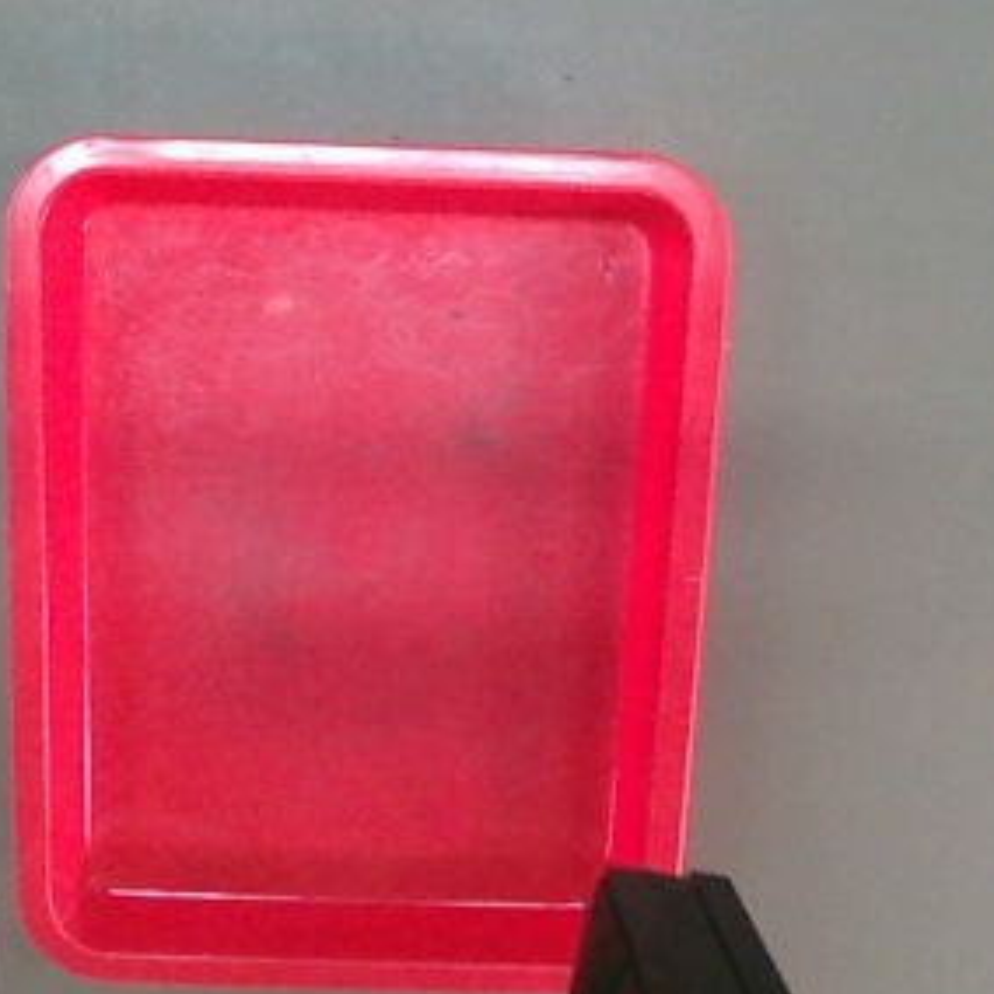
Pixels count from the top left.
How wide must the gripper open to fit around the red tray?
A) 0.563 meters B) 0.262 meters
B
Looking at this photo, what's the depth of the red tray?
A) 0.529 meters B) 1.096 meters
A
